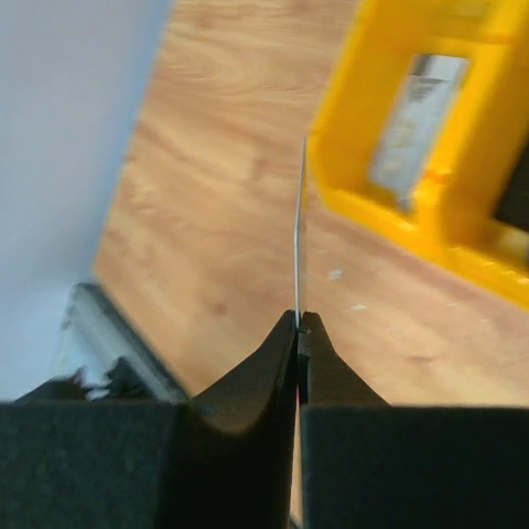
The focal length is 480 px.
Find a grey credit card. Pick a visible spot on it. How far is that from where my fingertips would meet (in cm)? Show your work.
Where the fingertips would meet: pixel (302, 324), depth ~ 14.9 cm
Grey credit card: pixel (428, 90), depth ~ 38.4 cm
Forward = object depth - fingertip depth = 38.4 - 14.9 = 23.5 cm
Right of the fingertips ~ 9.2 cm
Down from the fingertips ~ -15.8 cm
Straight-line distance = sqrt(forward**2 + right**2 + down**2) = sqrt(23.5**2 + 9.2**2 + (-15.8)**2) = 29.8 cm
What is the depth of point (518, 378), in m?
0.327
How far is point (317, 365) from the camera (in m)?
0.098
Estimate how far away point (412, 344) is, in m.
0.384
